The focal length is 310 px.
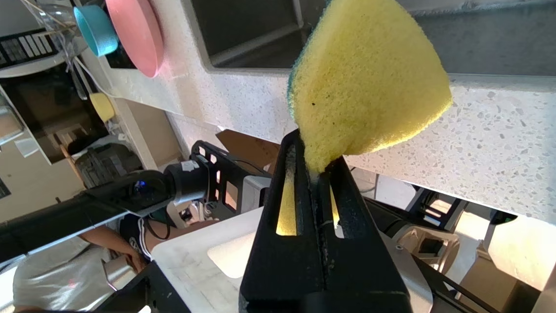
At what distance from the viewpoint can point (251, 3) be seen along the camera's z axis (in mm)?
542

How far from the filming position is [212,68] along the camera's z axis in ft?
1.66

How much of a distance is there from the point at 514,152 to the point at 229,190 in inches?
21.11

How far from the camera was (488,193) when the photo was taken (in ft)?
0.79

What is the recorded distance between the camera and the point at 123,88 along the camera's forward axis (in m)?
0.99

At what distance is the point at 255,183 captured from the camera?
1.915 ft

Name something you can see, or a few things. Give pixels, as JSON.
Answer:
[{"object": "sponge", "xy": [370, 71]}]

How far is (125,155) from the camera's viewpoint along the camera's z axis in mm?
1347

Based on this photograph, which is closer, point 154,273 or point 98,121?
point 154,273

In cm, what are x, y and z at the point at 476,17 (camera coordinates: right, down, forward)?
(22.1, -15.4, 34.2)

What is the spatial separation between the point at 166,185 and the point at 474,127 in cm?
55.6

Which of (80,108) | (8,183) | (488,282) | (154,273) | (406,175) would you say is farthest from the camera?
(8,183)

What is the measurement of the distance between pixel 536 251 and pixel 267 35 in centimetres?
91.8

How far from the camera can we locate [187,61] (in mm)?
540

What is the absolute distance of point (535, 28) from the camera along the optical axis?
26.9 centimetres

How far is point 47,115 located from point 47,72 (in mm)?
167

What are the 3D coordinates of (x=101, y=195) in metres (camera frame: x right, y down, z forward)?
(-0.300, 0.065, 0.526)

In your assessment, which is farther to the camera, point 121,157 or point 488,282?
point 121,157
